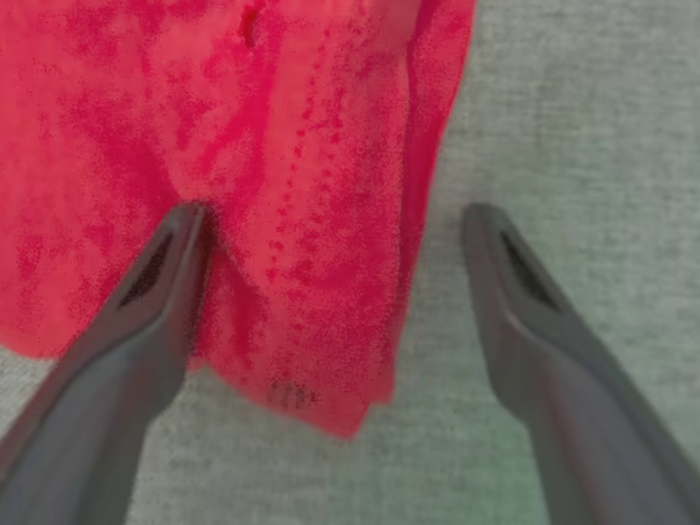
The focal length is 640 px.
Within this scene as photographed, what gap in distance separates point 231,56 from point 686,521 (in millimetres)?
83

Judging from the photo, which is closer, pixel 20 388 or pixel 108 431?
pixel 108 431

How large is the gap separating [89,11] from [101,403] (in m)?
0.062

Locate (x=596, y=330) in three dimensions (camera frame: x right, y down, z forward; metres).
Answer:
(0.039, 0.011, 0.106)

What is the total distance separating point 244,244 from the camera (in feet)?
0.319

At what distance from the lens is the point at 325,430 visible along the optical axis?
10.5cm

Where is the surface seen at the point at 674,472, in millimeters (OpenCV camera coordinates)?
(33, 21, 69)

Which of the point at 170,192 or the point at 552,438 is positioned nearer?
the point at 552,438

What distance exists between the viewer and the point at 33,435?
68mm

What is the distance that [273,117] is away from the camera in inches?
3.71

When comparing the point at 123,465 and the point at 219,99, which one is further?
the point at 219,99

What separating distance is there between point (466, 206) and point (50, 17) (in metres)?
0.073

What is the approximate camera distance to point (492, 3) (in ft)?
0.332

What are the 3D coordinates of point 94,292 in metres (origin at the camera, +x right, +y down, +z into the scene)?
(-0.041, 0.005, 0.101)

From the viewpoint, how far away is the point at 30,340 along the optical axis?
0.331ft

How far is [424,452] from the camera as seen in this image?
0.351 ft

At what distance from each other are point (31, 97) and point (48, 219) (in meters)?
0.020

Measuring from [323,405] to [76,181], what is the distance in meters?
0.053

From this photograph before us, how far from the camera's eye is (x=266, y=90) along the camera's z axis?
0.095 meters

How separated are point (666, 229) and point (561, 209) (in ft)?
0.057

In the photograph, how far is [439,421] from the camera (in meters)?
0.106
